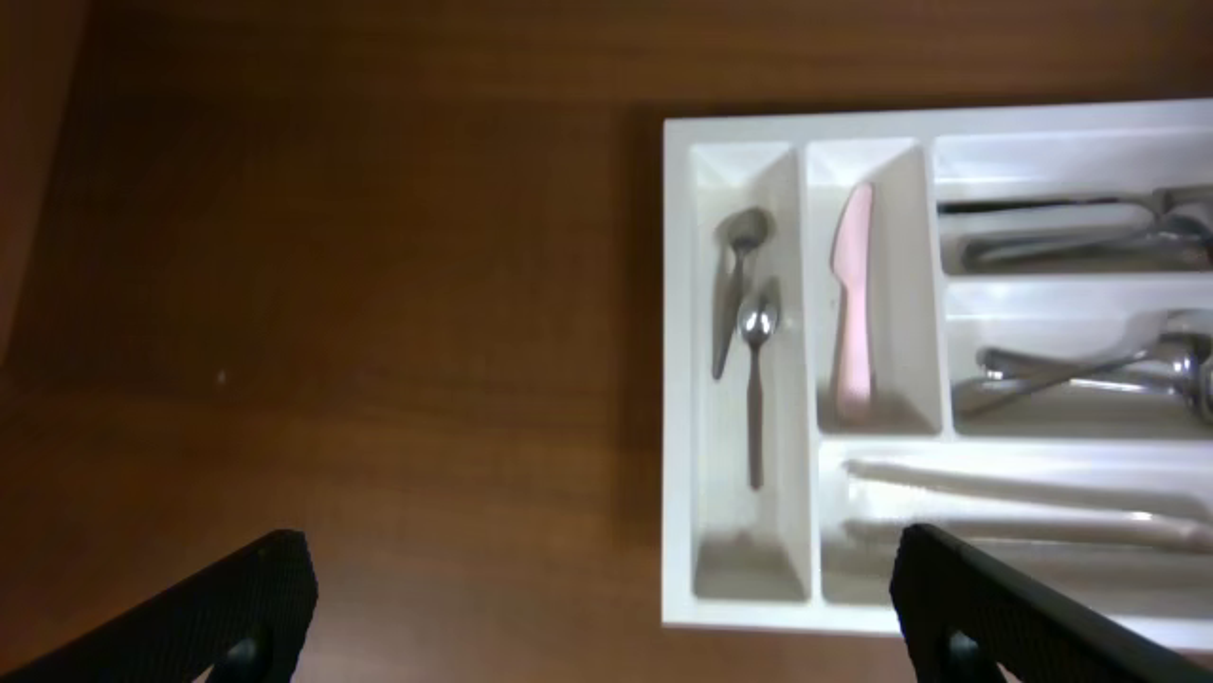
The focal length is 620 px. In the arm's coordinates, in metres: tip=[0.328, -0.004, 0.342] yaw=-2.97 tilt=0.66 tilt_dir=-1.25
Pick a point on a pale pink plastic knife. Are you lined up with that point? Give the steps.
Pale pink plastic knife: at (853, 382)
Where the gripper would land, going straight down: (661, 486)
Offset right in the picture ~ 0.135 m
Offset up in the picture ~ 0.073 m
Picture right, in the arm's axes = (cos(yaw), sin(yaw)) = (cos(-2.97), sin(-2.97)) = (-0.985, -0.171)
Picture up, in the arm's axes = (-sin(yaw), cos(yaw)) = (0.171, -0.985)
Move = offset right * picture right + offset up * picture up = 0.135 * (-0.985, -0.171) + 0.073 * (0.171, -0.985) = (-0.120, -0.095) m
Target = tip + move = (0.328, -0.004) + (-0.120, -0.095) = (0.208, -0.099) m
Length of the move = sqrt((-0.120)**2 + (-0.095)**2) = 0.153 m
Lined up (within 0.02 m)? 0.153 >= 0.02, so no
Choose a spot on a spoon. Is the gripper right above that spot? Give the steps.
Spoon: at (760, 310)
Where the gripper would land, going straight down: (661, 486)
Offset right in the picture ~ 0.071 m
Offset up in the picture ~ 0.121 m
Picture right, in the arm's axes = (cos(yaw), sin(yaw)) = (cos(-2.97), sin(-2.97)) = (-0.985, -0.171)
Picture up, in the arm's axes = (-sin(yaw), cos(yaw)) = (0.171, -0.985)
Move = offset right * picture right + offset up * picture up = 0.071 * (-0.985, -0.171) + 0.121 * (0.171, -0.985) = (-0.049, -0.131) m
Target = tip + move = (0.328, -0.004) + (-0.049, -0.131) = (0.279, -0.135) m
Length of the move = sqrt((-0.049)**2 + (-0.131)**2) = 0.140 m
Lined up (within 0.02 m)? 0.140 >= 0.02, so no
